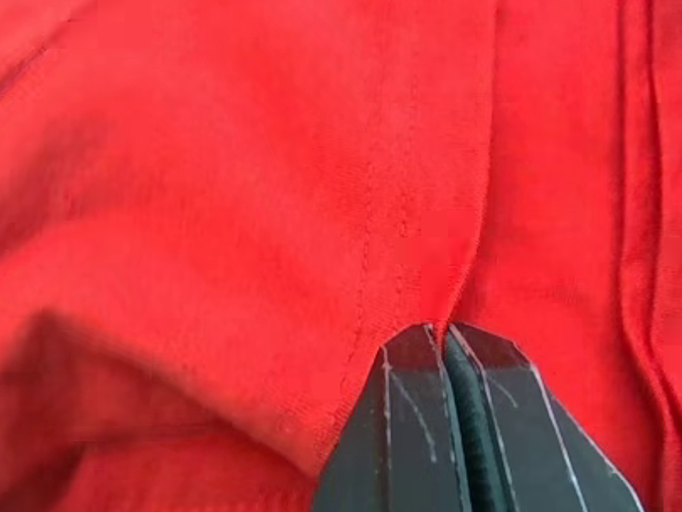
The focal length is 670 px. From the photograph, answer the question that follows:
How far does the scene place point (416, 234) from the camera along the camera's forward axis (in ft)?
0.347

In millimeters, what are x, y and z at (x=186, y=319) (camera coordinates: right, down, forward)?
(-23, 10, 100)

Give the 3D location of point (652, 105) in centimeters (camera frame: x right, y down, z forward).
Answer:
(5.5, -2.7, 11.6)

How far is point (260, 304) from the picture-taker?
10.3cm

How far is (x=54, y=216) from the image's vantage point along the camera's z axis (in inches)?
4.58

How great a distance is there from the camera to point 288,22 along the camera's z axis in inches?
5.00

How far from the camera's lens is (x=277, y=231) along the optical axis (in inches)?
4.25

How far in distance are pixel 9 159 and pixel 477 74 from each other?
0.276 ft

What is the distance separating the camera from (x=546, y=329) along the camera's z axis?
102 millimetres

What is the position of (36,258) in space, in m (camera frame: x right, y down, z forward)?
(-0.050, 0.001, 0.111)

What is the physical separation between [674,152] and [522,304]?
0.126 ft

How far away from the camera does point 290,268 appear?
0.345 feet

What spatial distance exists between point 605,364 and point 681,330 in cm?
1.3

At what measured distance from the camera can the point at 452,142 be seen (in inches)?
4.44

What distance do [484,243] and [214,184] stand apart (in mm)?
46

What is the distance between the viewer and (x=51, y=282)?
104 millimetres

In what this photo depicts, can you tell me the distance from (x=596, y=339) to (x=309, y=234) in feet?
0.158
